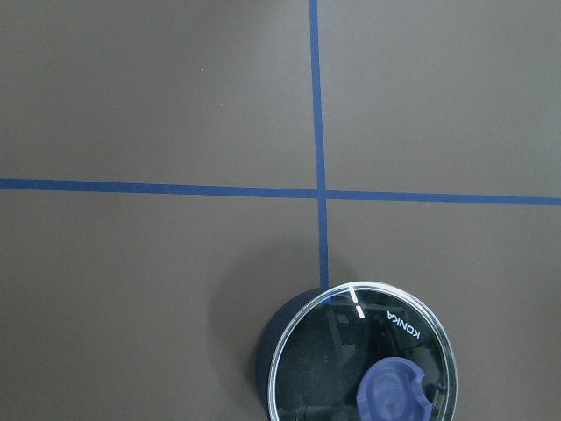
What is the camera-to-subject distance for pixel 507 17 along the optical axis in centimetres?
55.4

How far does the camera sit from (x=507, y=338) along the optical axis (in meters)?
0.488

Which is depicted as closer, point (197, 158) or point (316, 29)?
point (197, 158)

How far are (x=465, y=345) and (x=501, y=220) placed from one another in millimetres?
161

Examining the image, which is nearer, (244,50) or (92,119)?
(92,119)

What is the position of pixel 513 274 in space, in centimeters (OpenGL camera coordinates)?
(28.7, -7.6, -50.2)

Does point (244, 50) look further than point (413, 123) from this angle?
No

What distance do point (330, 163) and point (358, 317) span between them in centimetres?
17.2

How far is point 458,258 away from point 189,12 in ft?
1.366

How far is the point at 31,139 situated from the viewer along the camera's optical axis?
1.278 feet

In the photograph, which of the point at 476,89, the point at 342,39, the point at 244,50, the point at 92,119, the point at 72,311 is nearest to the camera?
the point at 72,311

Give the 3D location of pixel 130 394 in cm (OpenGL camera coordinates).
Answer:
(-14.1, -17.1, -38.1)

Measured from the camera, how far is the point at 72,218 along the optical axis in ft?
1.277

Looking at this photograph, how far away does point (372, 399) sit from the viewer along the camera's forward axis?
310 mm

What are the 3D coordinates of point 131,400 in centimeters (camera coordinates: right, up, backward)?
(-14.0, -17.6, -38.1)

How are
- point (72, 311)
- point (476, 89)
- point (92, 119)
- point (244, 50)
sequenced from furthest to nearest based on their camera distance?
point (476, 89) → point (244, 50) → point (92, 119) → point (72, 311)

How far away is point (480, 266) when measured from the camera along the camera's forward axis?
0.492 metres

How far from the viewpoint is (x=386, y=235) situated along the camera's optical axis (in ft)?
1.535

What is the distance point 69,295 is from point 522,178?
543 mm

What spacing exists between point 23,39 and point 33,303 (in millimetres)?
257

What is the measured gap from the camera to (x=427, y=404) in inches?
12.21

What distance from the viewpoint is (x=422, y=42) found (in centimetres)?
51.4
